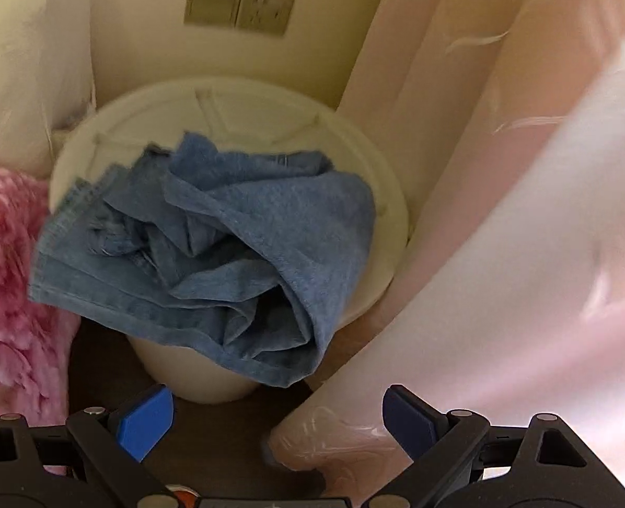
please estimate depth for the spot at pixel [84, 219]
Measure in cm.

roughly 36.2 centimeters

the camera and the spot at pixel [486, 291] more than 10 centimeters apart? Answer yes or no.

yes

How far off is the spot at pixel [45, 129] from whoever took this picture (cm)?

roughly 46.1 centimeters

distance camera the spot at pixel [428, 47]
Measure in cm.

roughly 41.6 centimeters

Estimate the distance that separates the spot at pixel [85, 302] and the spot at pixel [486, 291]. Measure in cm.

roughly 35.0 centimeters

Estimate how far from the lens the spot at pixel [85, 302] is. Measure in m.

roughly 0.332 meters

